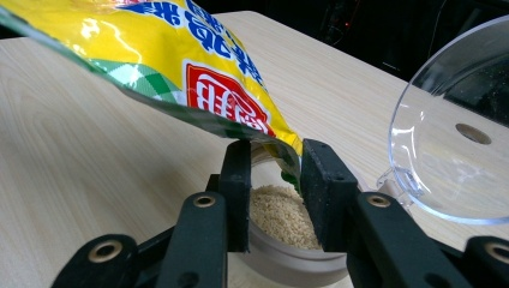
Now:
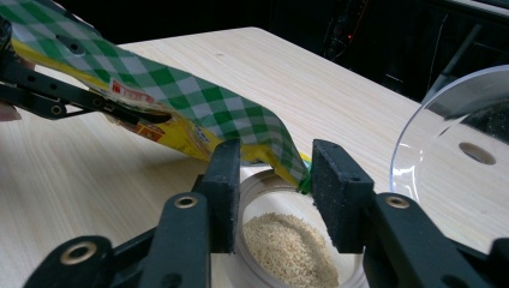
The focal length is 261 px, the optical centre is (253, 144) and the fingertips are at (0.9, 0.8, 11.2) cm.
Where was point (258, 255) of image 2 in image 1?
[256, 223]
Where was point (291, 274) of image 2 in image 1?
[288, 241]
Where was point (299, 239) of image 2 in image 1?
[297, 208]
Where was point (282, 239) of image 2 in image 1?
[280, 208]
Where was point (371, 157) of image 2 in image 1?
[368, 137]
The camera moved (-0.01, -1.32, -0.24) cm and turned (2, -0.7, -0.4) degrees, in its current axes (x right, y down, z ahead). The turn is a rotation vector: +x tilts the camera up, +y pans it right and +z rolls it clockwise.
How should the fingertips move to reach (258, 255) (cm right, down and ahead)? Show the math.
Match in image 1: (256, 223)
Lens distortion: small
With the camera's turn undone = (256, 223) rotated by (-2, 0.7, 0.4) degrees = (259, 233)
Parallax in y = 233 - 255 = -22 px
Pixels from centre = 233 - 144 = 89 px
Depth = (focal length * move down - pixels from centre * move ahead) / parallax = (261 * (-1.32) - 89 * (-0.24)) / (-22) = (-344.52 - (-21.36)) / (-22) = -323.16 / (-22) = 14.7 cm
Right of the camera = (x - centre x) * depth / focal length = (258 - 253) * 14.7 / 261 = 0.3 cm
Down from the camera = (y - centre y) * depth / focal length = (255 - 144) * 14.7 / 261 = 6.3 cm
From the fingertips = (right, down, depth) - fingertips = (0.3, 6.3, 14.7) - (0.9, 0.8, 11.2) = (-0.6, 5.5, 3.5) cm
Is that point where the fingertips would close? no
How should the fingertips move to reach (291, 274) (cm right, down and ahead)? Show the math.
Match in image 1: (288, 241)
Lens distortion: small
With the camera's turn undone = (288, 241) rotated by (-2, 0.7, 0.4) degrees = (291, 252)
Parallax in y = 252 - 274 = -22 px
Pixels from centre = 252 - 144 = 108 px
Depth = (focal length * move down - pixels from centre * move ahead) / parallax = (261 * (-1.32) - 108 * (-0.24)) / (-22) = (-344.52 - (-25.92)) / (-22) = -318.6 / (-22) = 14.5 cm
Right of the camera = (x - centre x) * depth / focal length = (291 - 253) * 14.5 / 261 = 2.1 cm
Down from the camera = (y - centre y) * depth / focal length = (274 - 144) * 14.5 / 261 = 7.2 cm
From the fingertips = (right, down, depth) - fingertips = (2.1, 7.2, 14.5) - (0.9, 0.8, 11.2) = (1.2, 6.4, 3.3) cm
Is that point where the fingertips would close? no
